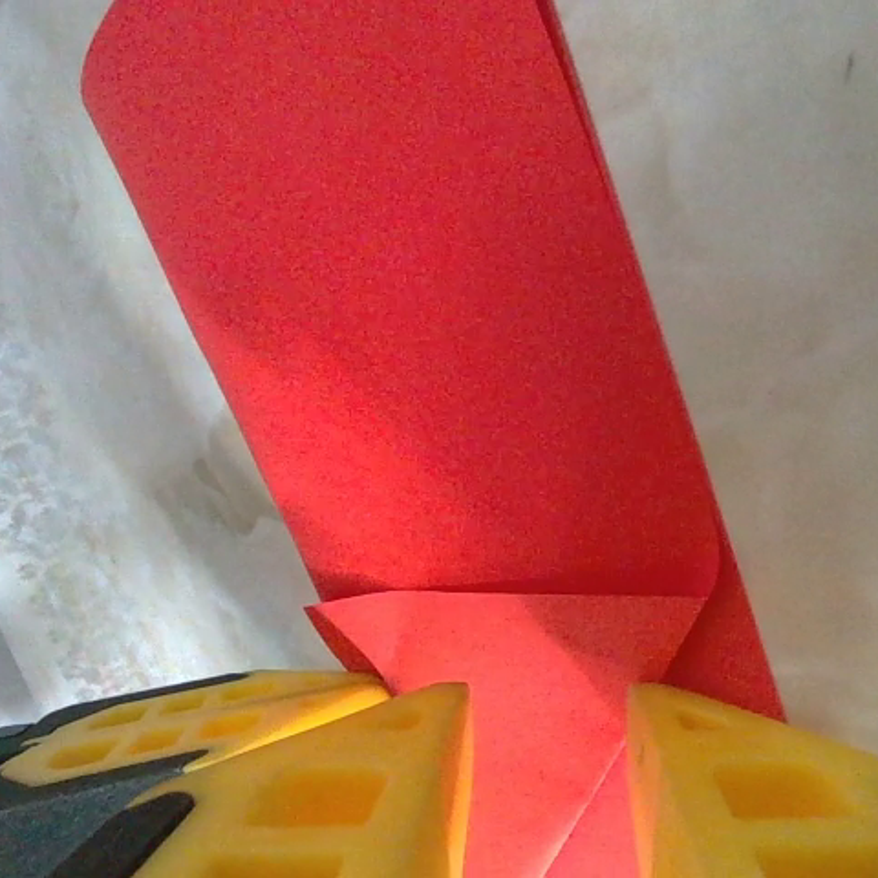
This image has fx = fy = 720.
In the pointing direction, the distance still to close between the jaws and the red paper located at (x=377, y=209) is 1.3 inches.
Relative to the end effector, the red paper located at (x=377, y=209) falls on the left.
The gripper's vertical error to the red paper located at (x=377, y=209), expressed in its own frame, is 2.3 inches up.
